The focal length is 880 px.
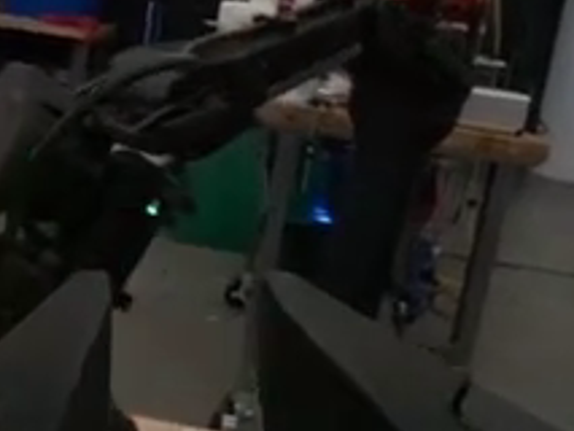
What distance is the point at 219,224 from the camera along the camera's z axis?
392.1cm

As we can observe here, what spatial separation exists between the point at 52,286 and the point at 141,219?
0.061 metres

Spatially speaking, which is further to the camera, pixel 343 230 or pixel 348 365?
pixel 343 230

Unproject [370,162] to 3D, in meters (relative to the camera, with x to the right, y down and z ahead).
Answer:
(0.061, -0.041, 0.694)

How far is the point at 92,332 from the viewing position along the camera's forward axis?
0.085m

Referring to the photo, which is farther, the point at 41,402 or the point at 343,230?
the point at 343,230

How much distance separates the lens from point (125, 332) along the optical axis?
3147mm

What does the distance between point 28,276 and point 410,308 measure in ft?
10.899

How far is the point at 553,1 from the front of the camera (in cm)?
561.3

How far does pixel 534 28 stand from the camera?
564.2cm

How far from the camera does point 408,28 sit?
2.087ft

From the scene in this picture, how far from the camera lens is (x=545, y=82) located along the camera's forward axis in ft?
18.808

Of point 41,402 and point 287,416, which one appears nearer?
point 41,402

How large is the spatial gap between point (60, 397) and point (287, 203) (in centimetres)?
251.7

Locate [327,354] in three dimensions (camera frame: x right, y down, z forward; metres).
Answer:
(0.003, 0.013, 0.085)

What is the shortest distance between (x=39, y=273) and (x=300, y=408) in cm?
37.7

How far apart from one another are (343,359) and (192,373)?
2921 millimetres

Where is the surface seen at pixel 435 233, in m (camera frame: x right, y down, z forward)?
(0.590, 0.068, 3.787)

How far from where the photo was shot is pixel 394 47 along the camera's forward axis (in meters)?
0.630

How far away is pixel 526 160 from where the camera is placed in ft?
7.932

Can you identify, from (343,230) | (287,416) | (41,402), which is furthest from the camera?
(343,230)

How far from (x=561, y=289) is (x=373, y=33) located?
421.4 centimetres

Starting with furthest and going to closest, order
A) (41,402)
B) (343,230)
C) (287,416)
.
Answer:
(343,230)
(287,416)
(41,402)
